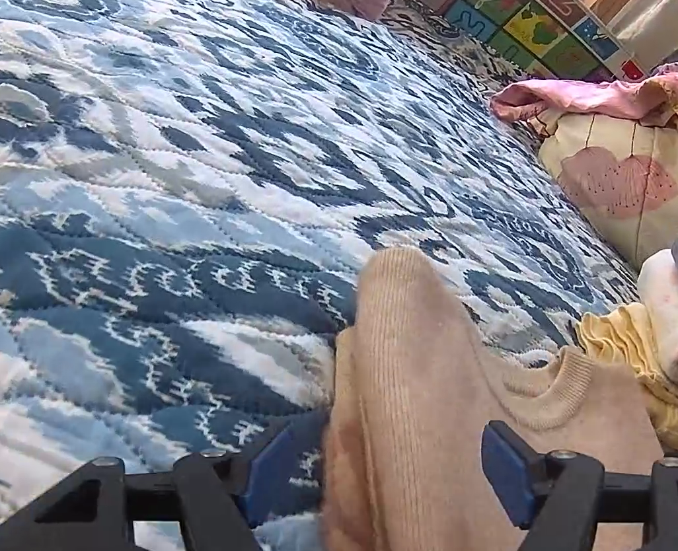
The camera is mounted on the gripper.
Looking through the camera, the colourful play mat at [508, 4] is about 51.9 inches away.
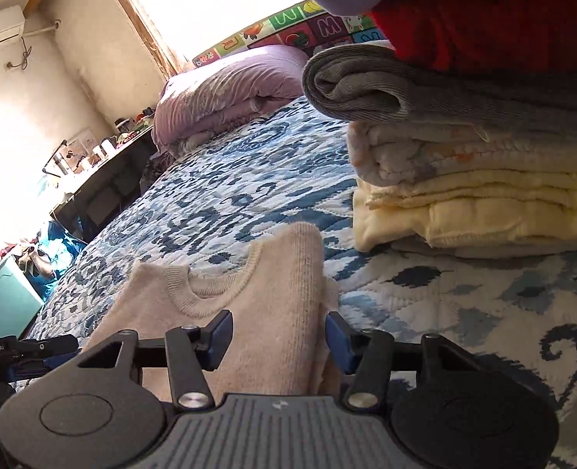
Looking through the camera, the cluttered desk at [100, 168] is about 46.1 inches away.
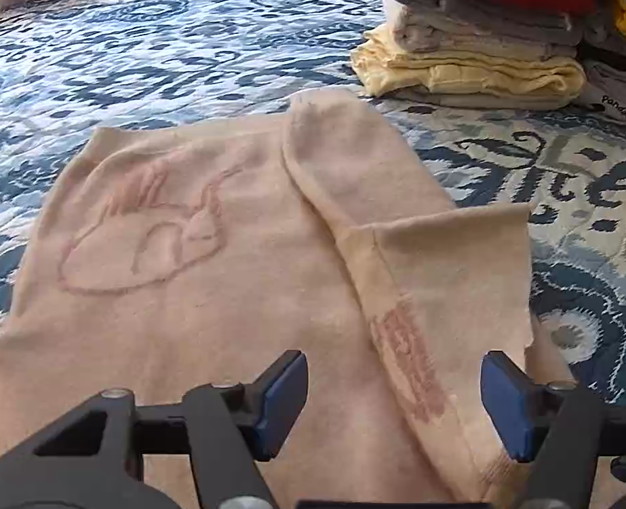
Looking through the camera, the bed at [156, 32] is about 30.0 inches away.
